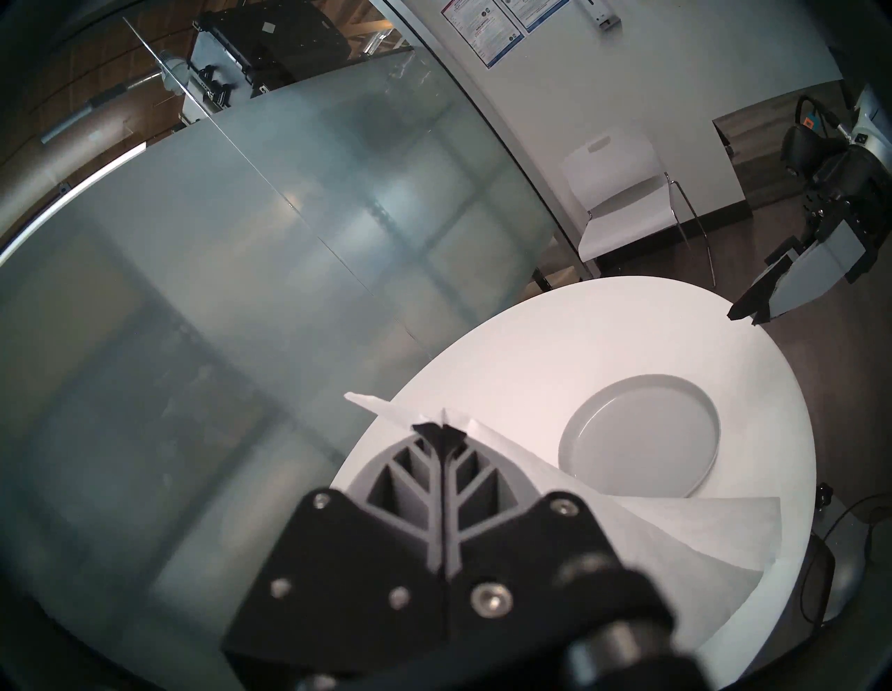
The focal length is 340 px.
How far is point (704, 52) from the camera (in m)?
1.134
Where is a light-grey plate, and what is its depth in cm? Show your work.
Position in the image: (642, 437)
Edges: (564, 431), (719, 438)
Span in pixels = sqrt((719 - 564)^2 + (438 - 431)^2) = 155 px
Real span: about 17.7 cm
Distance = focal length * real span / span in pixels = 340 * 17.7 / 155 = 38.8 cm
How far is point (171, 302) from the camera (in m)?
0.760
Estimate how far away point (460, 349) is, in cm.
90.3
